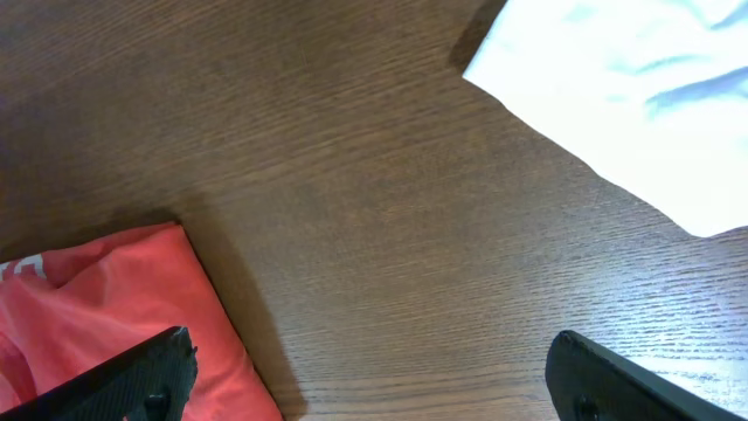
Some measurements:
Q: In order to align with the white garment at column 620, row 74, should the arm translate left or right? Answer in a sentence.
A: To reach the white garment at column 620, row 74, the hand has to go right.
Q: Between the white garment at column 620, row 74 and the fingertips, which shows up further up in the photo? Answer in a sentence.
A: The white garment at column 620, row 74 is further up in the photo.
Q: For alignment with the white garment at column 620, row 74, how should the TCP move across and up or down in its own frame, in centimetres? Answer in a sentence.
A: The sideways and vertical offset from the gripper's axis to the white garment at column 620, row 74 is 11.3 centimetres right and 5.6 centimetres up.
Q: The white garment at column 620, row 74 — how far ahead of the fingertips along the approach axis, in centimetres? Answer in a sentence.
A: The forward distance from the fingertips along the gripper's pointing direction to the white garment at column 620, row 74 is 11.1 centimetres.
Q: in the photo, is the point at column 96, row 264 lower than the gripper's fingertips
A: No.
